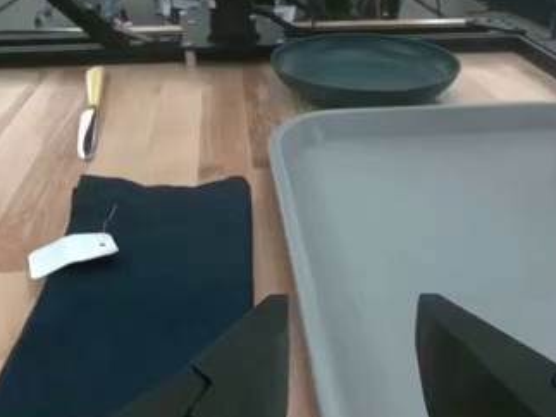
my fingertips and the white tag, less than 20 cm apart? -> No
